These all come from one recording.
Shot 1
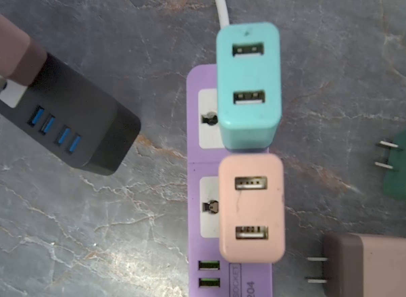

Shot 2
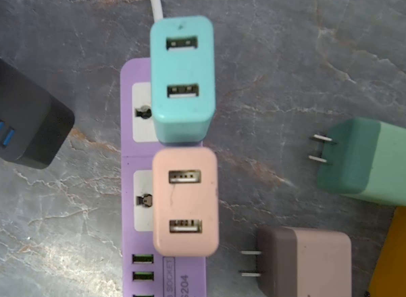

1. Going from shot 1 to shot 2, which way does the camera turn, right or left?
right
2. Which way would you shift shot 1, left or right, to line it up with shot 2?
left
